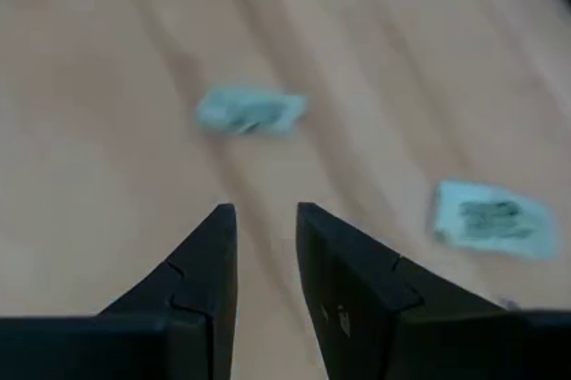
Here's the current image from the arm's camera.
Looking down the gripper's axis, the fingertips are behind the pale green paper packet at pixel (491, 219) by 94 mm.
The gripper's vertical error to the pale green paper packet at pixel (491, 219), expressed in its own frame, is 55 mm down.
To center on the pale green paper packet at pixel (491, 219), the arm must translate right.
